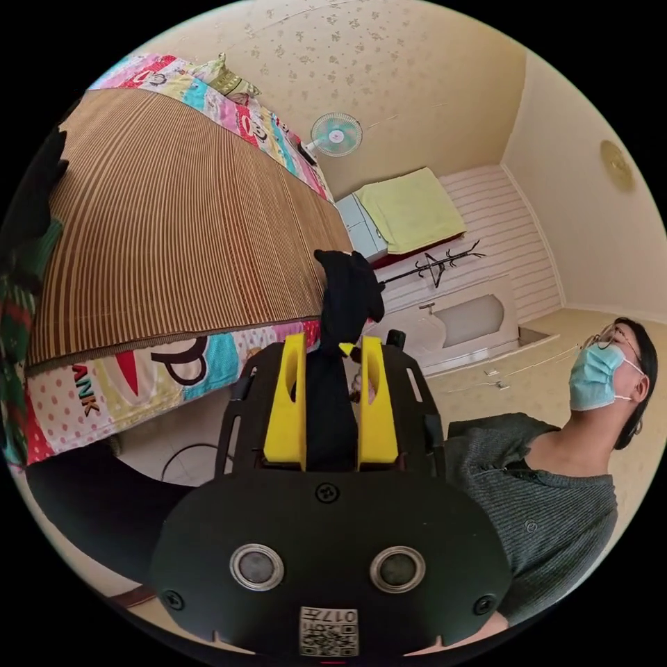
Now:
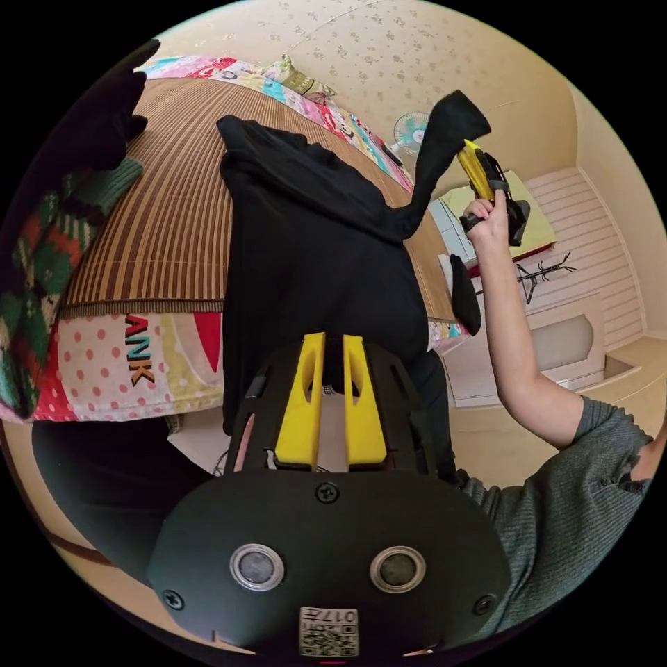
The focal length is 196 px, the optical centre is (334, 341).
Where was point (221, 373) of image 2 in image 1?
[146, 395]
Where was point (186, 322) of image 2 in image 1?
[111, 361]
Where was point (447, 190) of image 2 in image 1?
[361, 185]
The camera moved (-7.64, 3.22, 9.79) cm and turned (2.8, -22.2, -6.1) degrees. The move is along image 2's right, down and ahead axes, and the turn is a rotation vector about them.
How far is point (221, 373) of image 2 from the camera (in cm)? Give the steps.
Match in image 1: (146, 395)
Lens distortion: too large to triangulate
Estimated depth: about 21.2 cm
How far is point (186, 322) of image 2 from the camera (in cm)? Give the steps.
Match in image 1: (111, 361)
Lens distortion: too large to triangulate
Estimated depth: about 18.3 cm
